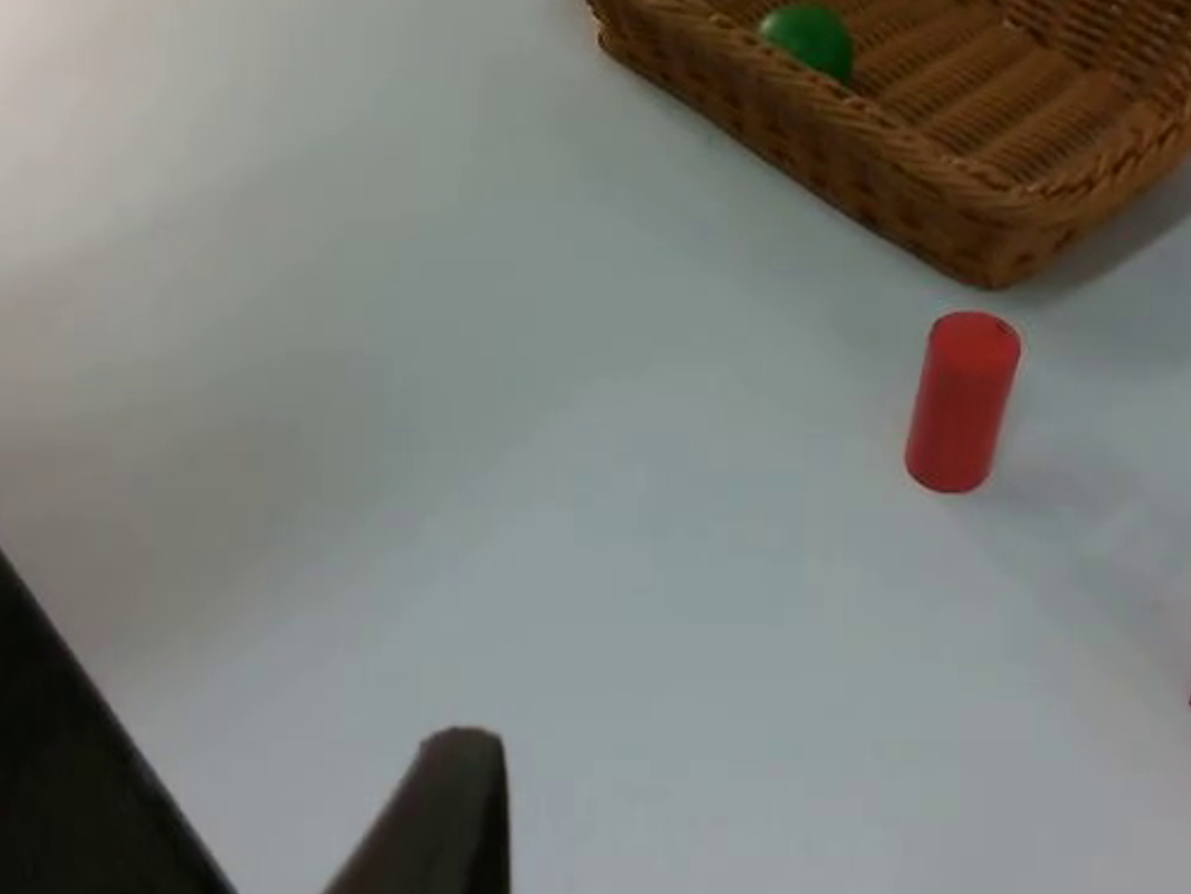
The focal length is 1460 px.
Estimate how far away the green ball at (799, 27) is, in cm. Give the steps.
Real size ~ 3.8 cm
Edge pixels: (769, 12), (850, 53)
Size in the image = sqrt((850 - 769)**2 + (53 - 12)**2) = 91 px
Depth = focal length * real size / size in the image = 1460 * 3.8 / 91 = 61.0 cm
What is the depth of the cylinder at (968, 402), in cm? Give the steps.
Real size ~ 2.7 cm
Edge pixels: (917, 392), (1002, 410)
Size in the image = sqrt((1002 - 917)**2 + (410 - 392)**2) = 87 px
Depth = focal length * real size / size in the image = 1460 * 2.7 / 87 = 45.3 cm
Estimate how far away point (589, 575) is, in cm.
47.9
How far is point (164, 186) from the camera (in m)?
0.620
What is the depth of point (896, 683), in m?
0.450
